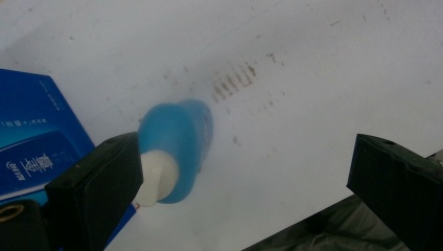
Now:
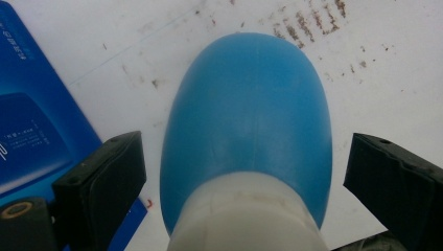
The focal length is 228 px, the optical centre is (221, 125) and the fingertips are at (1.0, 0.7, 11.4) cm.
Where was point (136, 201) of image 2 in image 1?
[130, 203]
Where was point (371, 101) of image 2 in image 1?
[280, 126]
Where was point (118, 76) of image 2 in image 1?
[116, 118]
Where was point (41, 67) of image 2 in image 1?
[68, 114]
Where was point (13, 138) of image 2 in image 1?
[55, 156]
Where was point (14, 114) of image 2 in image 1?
[54, 143]
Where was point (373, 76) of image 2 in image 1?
[278, 110]
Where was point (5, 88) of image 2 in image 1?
[48, 128]
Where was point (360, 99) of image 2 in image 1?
[273, 125]
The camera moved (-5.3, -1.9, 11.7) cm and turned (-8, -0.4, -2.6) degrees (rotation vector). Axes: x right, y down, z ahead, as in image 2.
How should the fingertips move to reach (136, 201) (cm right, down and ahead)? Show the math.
Match in image 1: (130, 203)
Lens distortion: small
With the camera's turn undone = (130, 203) rotated by (8, 0.4, 2.6) degrees = (132, 165)
Disparity in y = 165 - 201 = -36 px
Pixels from centre = 165 - 125 = 40 px
Depth = (focal length * move down - pixels from centre * move ahead) / disparity = (228 * (-1.9) - 40 * 11.7) / (-36) = (-433.2 - 468) / (-36) = -901.2 / (-36) = 25.0 cm
Right of the camera = (x - centre x) * depth / focal length = (136 - 221) * 25.0 / 228 = -9.3 cm
Down from the camera = (y - centre y) * depth / focal length = (201 - 125) * 25.0 / 228 = 8.3 cm
From the fingertips = (right, down, depth) - fingertips = (-9.3, 8.3, 25.0) - (1.0, 0.7, 11.4) = (-10.3, 7.6, 13.6) cm
Between the fingers? no
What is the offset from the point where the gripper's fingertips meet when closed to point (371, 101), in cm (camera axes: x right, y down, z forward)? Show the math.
Match in image 1: (280, 126)
Lens distortion: small
With the camera's turn undone = (280, 126) rotated by (8, 0.4, 2.6) degrees = (283, 97)
Disparity in x = 283 - 371 = -88 px
Pixels from centre = 283 - 221 = 62 px
Depth = (focal length * move right - pixels from centre * move ahead) / disparity = (228 * (-5.3) - 62 * 11.7) / (-88) = (-1208.4 - 725.4) / (-88) = -1933.8 / (-88) = 22.0 cm
Right of the camera = (x - centre x) * depth / focal length = (371 - 221) * 22.0 / 228 = 14.5 cm
Down from the camera = (y - centre y) * depth / focal length = (101 - 125) * 22.0 / 228 = -2.3 cm
From the fingertips = (right, down, depth) - fingertips = (14.5, -2.3, 22.0) - (1.0, 0.7, 11.4) = (13.5, -3.0, 10.6) cm
Between the fingers? no
